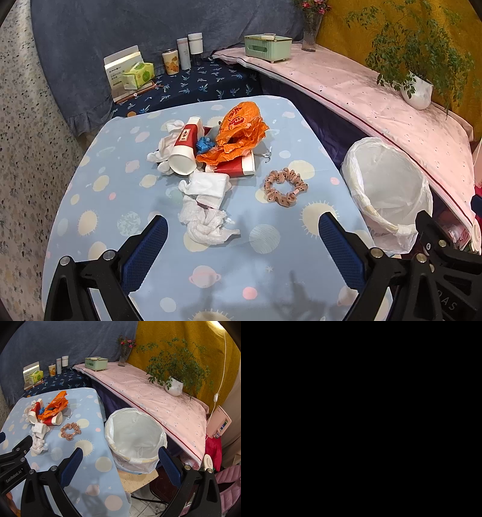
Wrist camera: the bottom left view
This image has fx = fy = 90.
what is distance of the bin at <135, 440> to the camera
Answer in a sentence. The bin at <135, 440> has a depth from the camera of 532 millimetres.
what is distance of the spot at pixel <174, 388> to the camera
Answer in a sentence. The spot at pixel <174, 388> has a depth from the camera of 601 millimetres.
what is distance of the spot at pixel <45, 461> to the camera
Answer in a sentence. The spot at pixel <45, 461> has a depth from the camera of 205 millimetres.
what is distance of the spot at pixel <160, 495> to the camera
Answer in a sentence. The spot at pixel <160, 495> has a depth from the camera of 412 millimetres.
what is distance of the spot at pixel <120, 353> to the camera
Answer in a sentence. The spot at pixel <120, 353> has a depth from the camera of 1088 millimetres.
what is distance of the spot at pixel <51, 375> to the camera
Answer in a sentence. The spot at pixel <51, 375> has a depth from the camera of 724 millimetres.
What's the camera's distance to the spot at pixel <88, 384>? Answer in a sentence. The depth of the spot at pixel <88, 384> is 862 millimetres.
